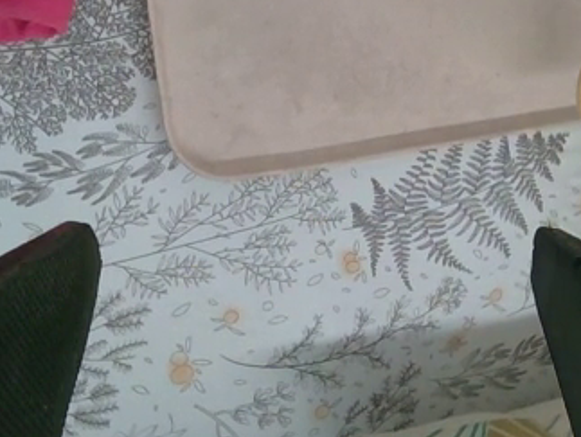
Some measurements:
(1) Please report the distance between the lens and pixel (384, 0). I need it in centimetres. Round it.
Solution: Looks like 39 centimetres.
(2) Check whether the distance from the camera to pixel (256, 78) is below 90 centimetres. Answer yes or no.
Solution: Yes.
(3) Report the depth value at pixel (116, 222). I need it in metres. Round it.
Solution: It's roughly 0.38 metres from the lens.
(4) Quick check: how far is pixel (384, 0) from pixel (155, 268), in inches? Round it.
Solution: Around 8 inches, point to point.
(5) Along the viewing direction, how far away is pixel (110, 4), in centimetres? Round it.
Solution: Pixel (110, 4) sits about 36 centimetres away.
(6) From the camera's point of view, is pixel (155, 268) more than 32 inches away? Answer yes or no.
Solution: No.
